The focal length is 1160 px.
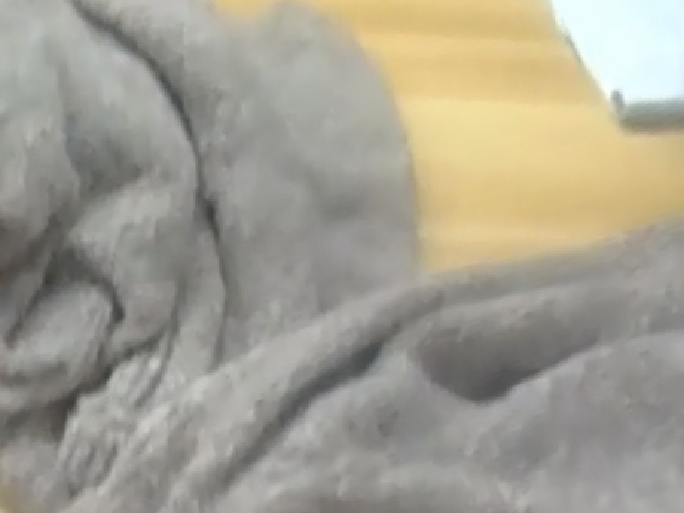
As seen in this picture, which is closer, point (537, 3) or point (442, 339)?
point (442, 339)

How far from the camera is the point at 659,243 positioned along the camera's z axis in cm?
67.1

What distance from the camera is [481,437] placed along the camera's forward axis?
1.805 feet

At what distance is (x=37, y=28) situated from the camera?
610 millimetres

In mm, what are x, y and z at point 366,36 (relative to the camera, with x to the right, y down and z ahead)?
(19, -174, 910)

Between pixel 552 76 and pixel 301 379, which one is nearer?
pixel 301 379

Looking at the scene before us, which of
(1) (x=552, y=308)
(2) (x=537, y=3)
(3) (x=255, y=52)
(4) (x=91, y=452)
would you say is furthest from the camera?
(2) (x=537, y=3)

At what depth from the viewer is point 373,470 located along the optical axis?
51.0 cm

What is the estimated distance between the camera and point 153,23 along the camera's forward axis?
647 mm

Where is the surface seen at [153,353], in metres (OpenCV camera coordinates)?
(-0.090, 0.046, 0.557)

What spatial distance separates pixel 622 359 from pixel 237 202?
0.213 m

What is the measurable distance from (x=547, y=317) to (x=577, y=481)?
0.271 ft

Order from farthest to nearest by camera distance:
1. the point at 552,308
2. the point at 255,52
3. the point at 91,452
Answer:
the point at 255,52 → the point at 552,308 → the point at 91,452

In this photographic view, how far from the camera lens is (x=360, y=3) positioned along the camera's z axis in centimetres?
93.7

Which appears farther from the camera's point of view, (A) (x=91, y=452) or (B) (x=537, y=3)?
(B) (x=537, y=3)

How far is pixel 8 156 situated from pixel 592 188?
1.359 ft

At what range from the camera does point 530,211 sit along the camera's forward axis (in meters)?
0.805

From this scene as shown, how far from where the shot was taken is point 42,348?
1.788 feet

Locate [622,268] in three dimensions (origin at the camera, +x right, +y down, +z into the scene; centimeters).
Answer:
(15.6, 0.7, 64.6)

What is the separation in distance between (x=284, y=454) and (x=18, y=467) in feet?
0.438

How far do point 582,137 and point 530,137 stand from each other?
0.037 m

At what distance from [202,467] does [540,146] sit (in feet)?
1.345

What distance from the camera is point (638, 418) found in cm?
55.7
